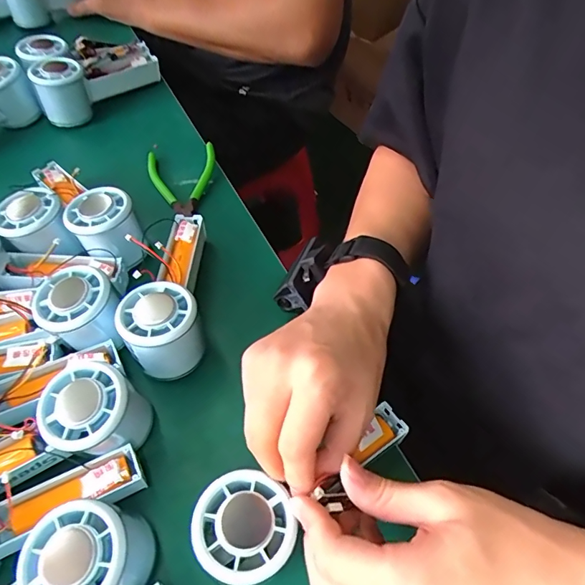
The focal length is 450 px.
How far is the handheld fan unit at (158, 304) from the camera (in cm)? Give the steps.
Edges: (176, 214), (176, 380)
Real span ~ 13.5 cm
Span in pixels = 380 - 214 = 166 px
Depth = focal length * real span / span in pixels = 450 * 13.5 / 166 = 36.6 cm
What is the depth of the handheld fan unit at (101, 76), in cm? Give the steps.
Edges: (40, 105), (144, 44)
Real span ~ 15.2 cm
Span in pixels = sqrt((144 - 40)**2 + (105 - 44)**2) = 121 px
Depth = focal length * real span / span in pixels = 450 * 15.2 / 121 = 56.5 cm
